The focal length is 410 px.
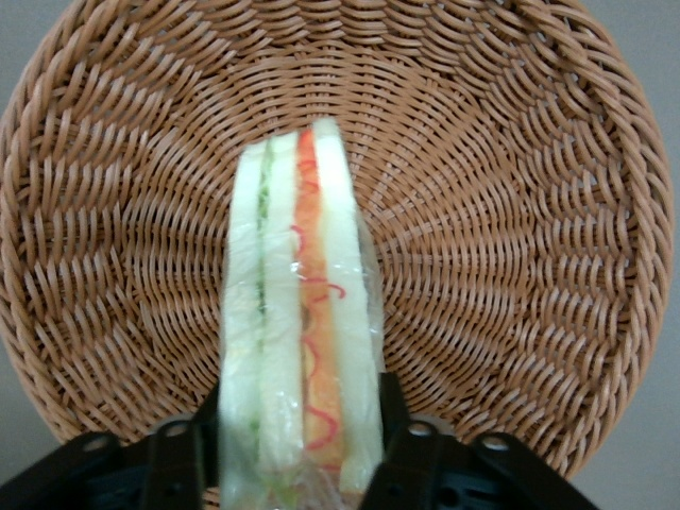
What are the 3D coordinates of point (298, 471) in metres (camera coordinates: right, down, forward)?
(-0.014, 0.063, 0.123)

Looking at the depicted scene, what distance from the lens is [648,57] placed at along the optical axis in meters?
0.212

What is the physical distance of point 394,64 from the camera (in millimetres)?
200

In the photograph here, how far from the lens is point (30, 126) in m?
0.168

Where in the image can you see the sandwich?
(303,319)

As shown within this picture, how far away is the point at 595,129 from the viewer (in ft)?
0.561

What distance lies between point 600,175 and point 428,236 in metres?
0.080

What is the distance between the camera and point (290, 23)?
7.46 inches

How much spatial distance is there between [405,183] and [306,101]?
0.064 m

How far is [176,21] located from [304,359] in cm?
15.4

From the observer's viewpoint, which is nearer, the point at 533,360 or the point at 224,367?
the point at 224,367

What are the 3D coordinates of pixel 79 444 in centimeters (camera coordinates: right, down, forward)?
(-6.8, 4.7, 10.5)

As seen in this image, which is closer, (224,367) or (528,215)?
(224,367)

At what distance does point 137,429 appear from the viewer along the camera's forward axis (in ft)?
0.686

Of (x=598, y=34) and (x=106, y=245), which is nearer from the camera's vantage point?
(x=598, y=34)

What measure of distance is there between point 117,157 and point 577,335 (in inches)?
9.45

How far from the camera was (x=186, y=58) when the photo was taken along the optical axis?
19.0 cm

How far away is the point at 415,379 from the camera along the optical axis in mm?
227
